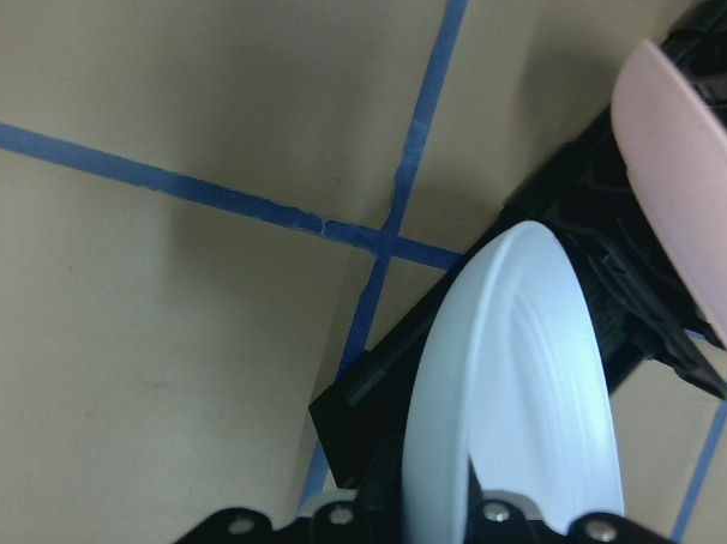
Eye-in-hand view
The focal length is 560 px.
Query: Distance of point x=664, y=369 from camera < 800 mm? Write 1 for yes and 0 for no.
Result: 1
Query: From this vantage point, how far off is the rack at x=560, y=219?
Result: 245 mm
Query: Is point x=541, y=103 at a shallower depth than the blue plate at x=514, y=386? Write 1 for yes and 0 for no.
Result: 0
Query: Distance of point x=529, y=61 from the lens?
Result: 267 mm
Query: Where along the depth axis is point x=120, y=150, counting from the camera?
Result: 229 mm
